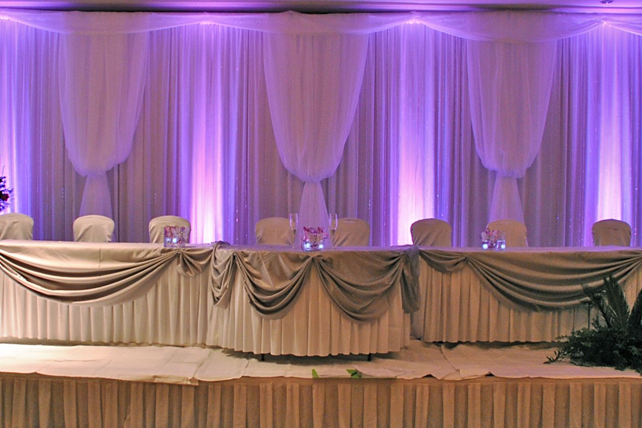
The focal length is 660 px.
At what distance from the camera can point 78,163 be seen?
6913mm

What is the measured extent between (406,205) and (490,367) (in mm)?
3342

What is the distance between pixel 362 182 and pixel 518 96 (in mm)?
1877

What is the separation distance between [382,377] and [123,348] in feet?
5.81

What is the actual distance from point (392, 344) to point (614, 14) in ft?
15.9

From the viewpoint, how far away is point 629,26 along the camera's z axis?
6961 mm

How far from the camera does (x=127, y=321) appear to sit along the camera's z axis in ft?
14.4

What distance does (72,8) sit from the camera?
691cm

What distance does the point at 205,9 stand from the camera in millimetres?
6887

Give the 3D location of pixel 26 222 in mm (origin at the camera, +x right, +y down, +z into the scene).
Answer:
(-2676, 79, 5930)

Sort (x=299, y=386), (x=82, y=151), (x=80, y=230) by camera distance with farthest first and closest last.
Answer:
(x=82, y=151), (x=80, y=230), (x=299, y=386)

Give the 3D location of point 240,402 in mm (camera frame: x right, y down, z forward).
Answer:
(-458, 1075, 3779)

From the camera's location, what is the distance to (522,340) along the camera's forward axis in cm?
450

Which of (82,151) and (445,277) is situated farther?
(82,151)

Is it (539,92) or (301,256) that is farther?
(539,92)

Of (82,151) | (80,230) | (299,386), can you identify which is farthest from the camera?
(82,151)

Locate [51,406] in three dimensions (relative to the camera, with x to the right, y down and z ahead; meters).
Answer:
(-1.57, 1.12, 3.85)

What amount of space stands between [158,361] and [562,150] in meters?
5.10

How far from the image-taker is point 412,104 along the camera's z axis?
719 centimetres

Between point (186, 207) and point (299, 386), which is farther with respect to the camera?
point (186, 207)

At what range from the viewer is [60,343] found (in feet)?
14.8

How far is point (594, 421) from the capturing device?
151 inches

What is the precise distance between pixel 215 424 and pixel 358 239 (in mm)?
2230
